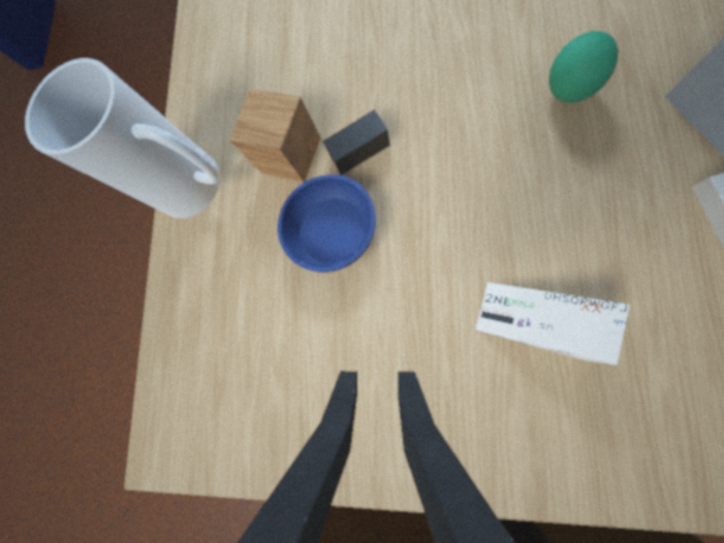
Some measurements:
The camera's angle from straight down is 18 deg.
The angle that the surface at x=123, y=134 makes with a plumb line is 0 deg.
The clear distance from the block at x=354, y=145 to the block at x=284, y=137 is 16 millimeters.
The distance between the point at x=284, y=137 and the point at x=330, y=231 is 88 millimeters.
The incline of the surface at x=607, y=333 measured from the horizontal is 23 deg.
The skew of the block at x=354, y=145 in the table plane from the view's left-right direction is 28 deg.
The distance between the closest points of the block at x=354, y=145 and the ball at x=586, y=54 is 145 millimeters.
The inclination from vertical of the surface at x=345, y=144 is 89 deg.
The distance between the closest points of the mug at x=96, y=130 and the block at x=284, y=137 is 26 millimeters.
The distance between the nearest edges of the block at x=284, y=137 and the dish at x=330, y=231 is 16 millimeters.
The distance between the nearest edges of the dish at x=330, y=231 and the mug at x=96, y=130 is 67 millimeters.
